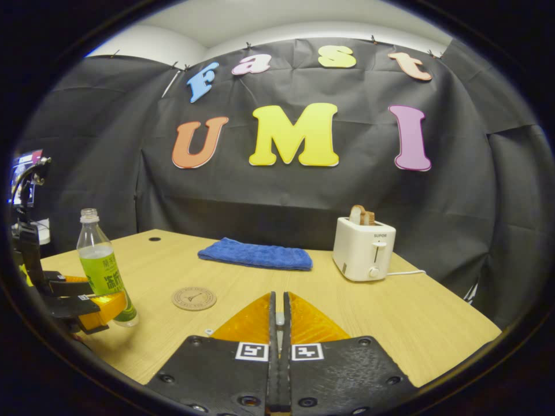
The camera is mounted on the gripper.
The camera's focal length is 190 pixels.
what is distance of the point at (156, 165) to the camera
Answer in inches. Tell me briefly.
It's 32.6 inches away.
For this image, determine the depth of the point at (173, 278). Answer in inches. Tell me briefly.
Looks like 14.8 inches.
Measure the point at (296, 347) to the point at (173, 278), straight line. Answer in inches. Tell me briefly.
About 17.0 inches, straight-line.
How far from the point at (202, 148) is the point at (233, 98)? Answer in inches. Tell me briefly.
13.0 inches or so.
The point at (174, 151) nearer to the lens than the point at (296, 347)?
No
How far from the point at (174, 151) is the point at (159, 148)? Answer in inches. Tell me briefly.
Approximately 4.9 inches.
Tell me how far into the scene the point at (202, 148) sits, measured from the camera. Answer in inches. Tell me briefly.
Estimated at 30.6 inches.
